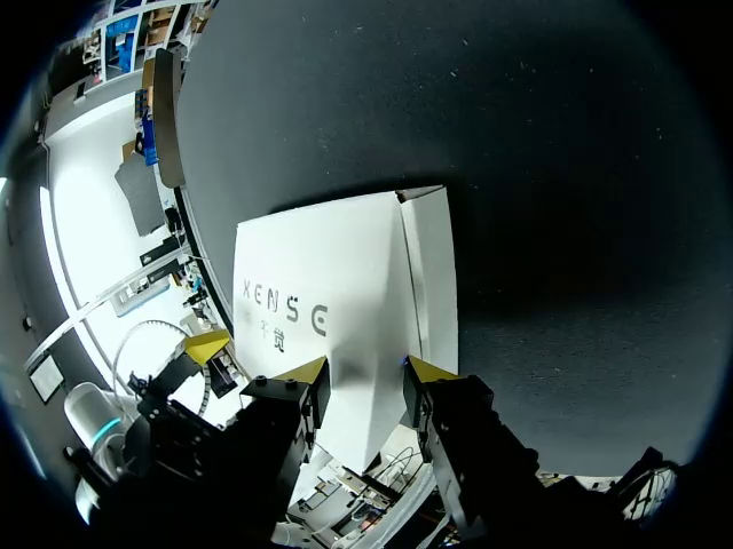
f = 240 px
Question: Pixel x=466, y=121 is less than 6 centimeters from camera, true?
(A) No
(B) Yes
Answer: A

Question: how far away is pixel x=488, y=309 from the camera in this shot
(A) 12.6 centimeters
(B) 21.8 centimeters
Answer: A

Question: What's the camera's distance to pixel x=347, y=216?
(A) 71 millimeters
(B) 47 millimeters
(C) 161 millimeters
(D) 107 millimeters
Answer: D

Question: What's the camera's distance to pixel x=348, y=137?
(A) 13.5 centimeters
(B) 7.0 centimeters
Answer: A

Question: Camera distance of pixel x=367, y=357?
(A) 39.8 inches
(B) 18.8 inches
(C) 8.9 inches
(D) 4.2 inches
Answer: D

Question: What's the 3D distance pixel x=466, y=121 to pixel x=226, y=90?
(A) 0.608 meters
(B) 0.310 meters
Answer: B

